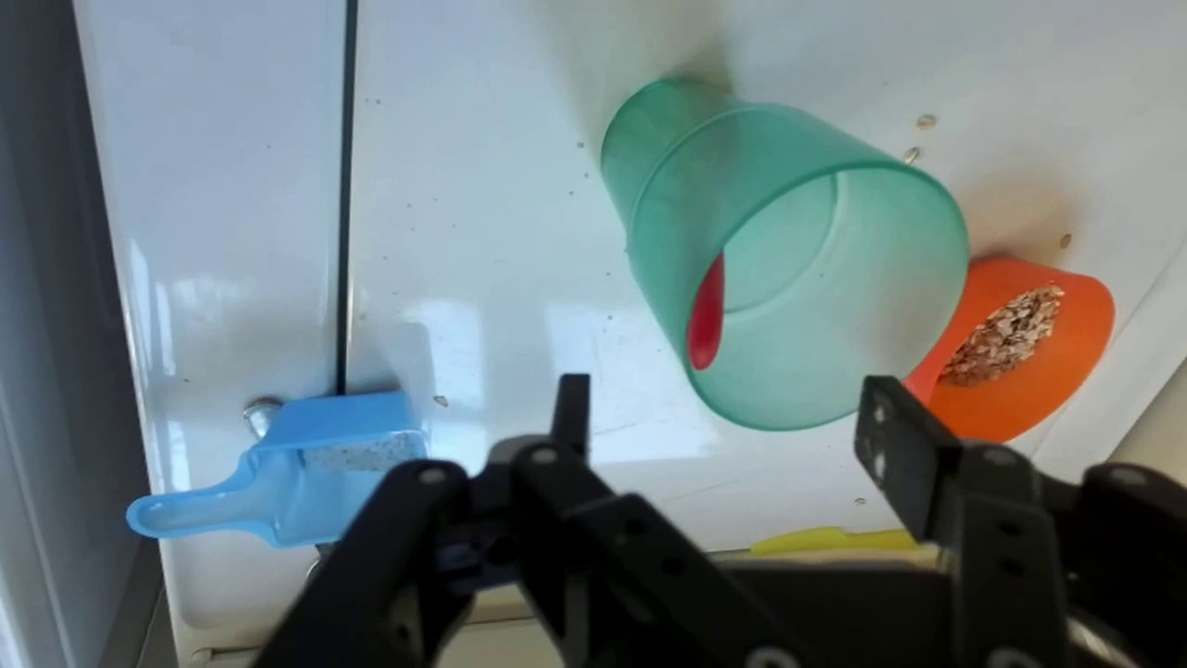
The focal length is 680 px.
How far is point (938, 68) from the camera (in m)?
0.32
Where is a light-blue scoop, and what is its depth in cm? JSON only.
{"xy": [306, 493], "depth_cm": 34.3}
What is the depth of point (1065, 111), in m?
0.35
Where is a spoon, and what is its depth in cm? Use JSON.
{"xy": [707, 318], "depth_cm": 18.3}
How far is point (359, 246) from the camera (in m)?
0.29
